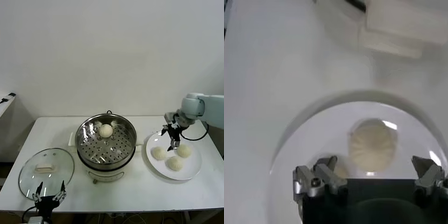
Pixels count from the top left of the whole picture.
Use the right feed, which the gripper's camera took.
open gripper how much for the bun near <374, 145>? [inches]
3.2 in
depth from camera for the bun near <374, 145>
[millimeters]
335 mm
